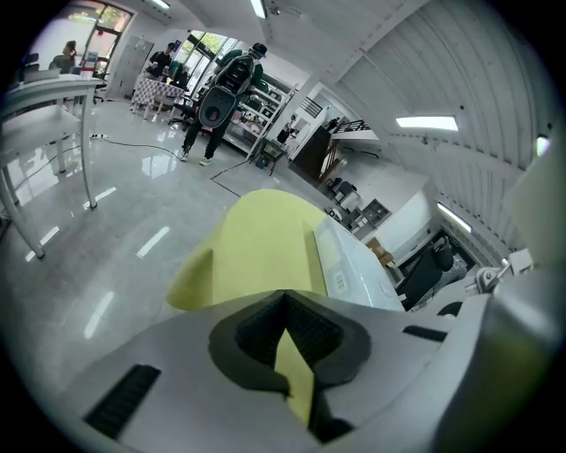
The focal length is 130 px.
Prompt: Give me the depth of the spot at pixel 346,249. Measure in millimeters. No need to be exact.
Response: 224 mm.

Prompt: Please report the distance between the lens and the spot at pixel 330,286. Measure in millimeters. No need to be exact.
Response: 194 mm.

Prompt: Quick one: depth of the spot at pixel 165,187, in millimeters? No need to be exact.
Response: 980 mm.

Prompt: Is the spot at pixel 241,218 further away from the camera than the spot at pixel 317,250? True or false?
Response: False.

